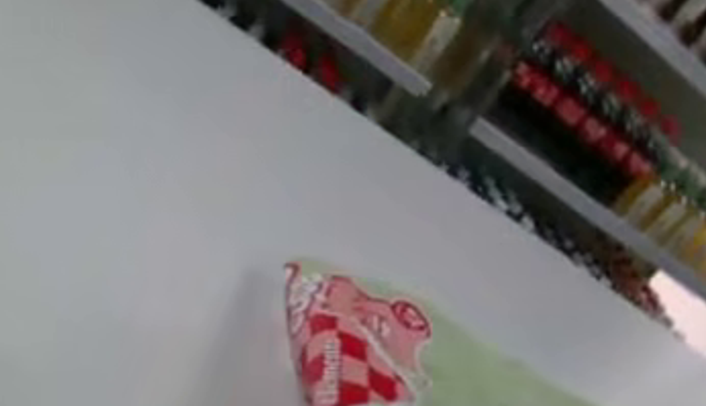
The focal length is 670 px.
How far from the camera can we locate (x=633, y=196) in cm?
147.7

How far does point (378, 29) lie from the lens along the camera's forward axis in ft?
4.284

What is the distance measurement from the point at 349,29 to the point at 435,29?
16.9 centimetres

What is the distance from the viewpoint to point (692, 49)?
1359 millimetres

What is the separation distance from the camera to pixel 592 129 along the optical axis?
1407mm

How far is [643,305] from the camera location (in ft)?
5.151

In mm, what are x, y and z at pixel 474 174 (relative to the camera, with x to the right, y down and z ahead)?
(278, -63, 1537)

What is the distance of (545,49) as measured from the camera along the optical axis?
4.433 feet

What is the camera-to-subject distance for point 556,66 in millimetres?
1361

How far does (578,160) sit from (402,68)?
45.6 cm

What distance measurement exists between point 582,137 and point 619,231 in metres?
0.245

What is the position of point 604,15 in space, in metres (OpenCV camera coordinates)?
(0.575, -0.424, 1.550)

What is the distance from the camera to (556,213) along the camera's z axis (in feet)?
5.472

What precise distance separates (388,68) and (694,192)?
757 millimetres

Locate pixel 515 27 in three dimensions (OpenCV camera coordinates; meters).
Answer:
(0.287, -0.307, 1.208)

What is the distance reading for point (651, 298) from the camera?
5.330 feet
